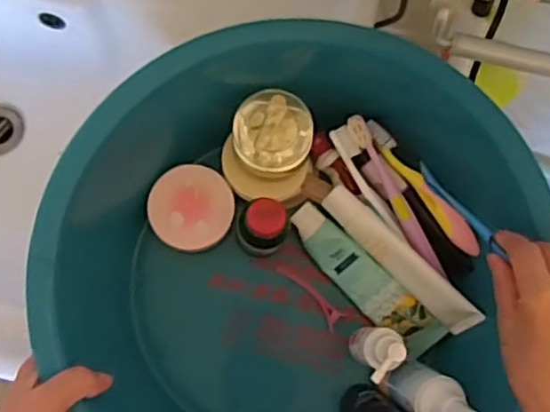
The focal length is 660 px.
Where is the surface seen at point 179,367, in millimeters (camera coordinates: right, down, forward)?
(-86, 144, 593)

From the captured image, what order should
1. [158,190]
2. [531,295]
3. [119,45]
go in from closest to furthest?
[531,295] < [158,190] < [119,45]

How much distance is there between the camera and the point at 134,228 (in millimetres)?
585

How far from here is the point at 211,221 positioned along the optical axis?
1.888 feet

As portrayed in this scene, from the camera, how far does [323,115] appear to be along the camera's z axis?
59.6 centimetres

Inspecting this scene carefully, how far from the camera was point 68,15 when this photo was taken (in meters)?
0.725

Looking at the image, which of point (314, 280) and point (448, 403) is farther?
point (314, 280)

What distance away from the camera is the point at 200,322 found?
594 mm

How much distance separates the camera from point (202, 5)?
2.256 feet

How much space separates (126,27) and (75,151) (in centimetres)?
28.4

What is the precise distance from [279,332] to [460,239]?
17.8cm

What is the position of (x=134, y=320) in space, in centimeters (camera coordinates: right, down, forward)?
(-12.4, 10.2, 58.6)

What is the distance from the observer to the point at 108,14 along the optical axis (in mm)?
700

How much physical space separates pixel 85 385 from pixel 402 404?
240 mm

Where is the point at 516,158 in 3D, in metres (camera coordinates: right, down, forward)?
(0.177, -0.035, 0.486)

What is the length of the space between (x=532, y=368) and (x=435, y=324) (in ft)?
0.552

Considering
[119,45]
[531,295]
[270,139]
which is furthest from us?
[119,45]

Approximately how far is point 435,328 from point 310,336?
11.0 centimetres

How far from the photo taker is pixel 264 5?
26.53 inches

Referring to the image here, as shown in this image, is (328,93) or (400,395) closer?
(400,395)

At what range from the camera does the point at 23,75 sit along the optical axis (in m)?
0.812

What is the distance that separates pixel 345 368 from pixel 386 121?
0.218 meters

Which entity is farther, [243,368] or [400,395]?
[243,368]
